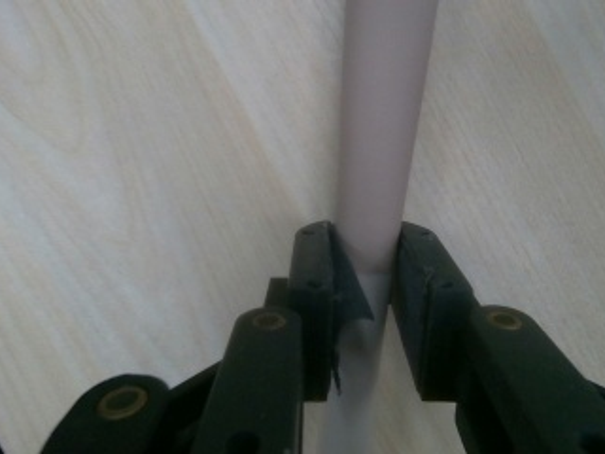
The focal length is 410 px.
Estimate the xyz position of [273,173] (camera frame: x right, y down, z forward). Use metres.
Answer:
(-0.008, -0.015, 0.113)

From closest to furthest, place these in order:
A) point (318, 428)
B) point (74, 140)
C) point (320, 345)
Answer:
point (320, 345)
point (318, 428)
point (74, 140)

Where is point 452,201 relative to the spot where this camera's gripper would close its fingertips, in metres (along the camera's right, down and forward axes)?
(0.027, -0.015, -0.002)

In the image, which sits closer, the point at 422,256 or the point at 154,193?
the point at 422,256

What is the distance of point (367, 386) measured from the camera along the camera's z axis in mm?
92

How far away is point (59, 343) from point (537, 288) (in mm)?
137

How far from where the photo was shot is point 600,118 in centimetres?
10.5

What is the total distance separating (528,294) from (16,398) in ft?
0.49

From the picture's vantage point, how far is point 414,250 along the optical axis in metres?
0.08

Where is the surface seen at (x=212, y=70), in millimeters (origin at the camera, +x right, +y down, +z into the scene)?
(-24, -43, 113)

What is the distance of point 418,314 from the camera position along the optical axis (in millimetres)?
77

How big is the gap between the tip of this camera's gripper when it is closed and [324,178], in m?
0.02

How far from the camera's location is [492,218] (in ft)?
0.36

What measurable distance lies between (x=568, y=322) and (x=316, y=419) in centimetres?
7.3

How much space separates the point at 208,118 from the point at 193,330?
59 mm

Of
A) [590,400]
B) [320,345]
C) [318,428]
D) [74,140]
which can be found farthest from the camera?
[74,140]

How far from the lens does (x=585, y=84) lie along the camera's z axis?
0.344 feet

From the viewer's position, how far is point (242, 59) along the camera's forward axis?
4.41 inches

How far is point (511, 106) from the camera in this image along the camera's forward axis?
0.11m

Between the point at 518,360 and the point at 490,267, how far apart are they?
55 millimetres

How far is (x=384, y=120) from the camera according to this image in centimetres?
7.8

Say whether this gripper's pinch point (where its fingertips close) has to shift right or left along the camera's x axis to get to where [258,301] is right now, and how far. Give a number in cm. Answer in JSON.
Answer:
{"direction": "left", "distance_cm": 2.7}

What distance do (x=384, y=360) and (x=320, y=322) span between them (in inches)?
1.16

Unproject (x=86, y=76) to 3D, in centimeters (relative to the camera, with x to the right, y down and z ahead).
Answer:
(-6.0, -4.2, 11.6)

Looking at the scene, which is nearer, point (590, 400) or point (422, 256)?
point (590, 400)

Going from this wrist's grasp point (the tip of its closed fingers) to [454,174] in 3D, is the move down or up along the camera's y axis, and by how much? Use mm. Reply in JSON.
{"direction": "up", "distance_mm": 23}
